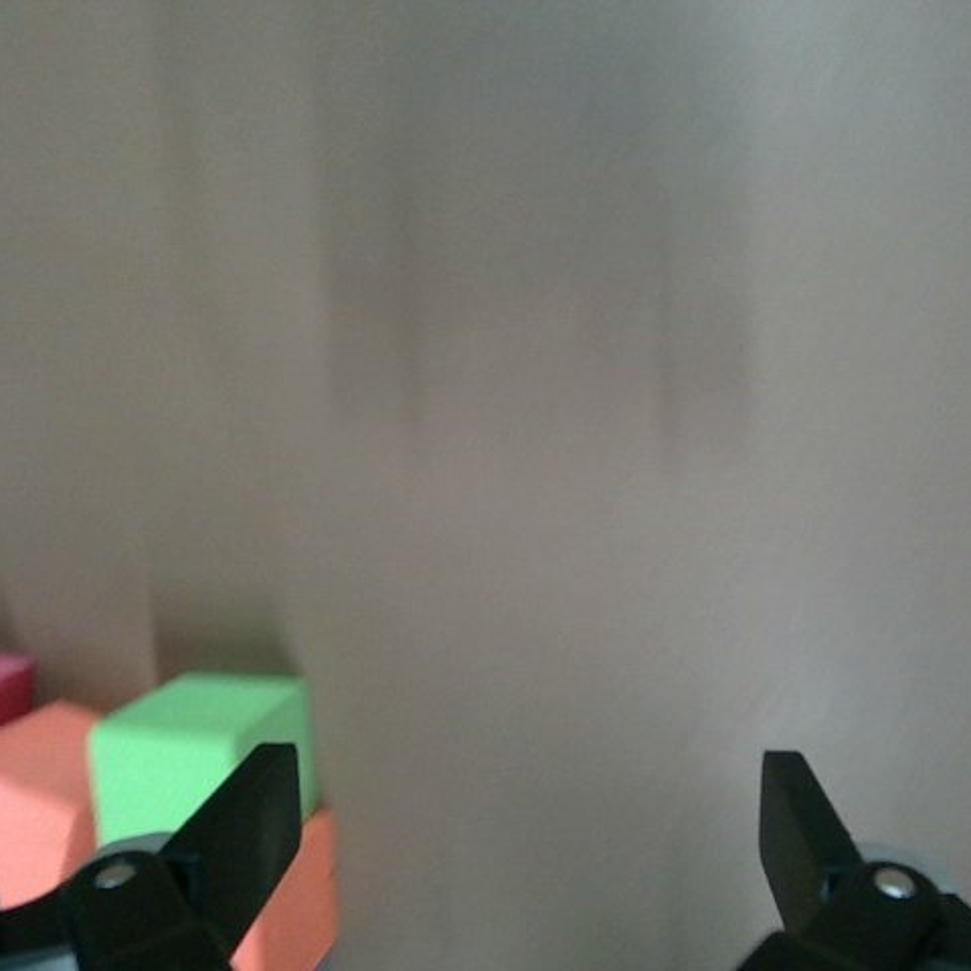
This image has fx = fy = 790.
Looking from the camera, on which side of the green block at (162, 753) would you fail to find the red block at (11, 810), right or left? right
If you counted objects on each side of the photo's vertical midline, which side's count, right or left, would leave out the red block at (11, 810)? right
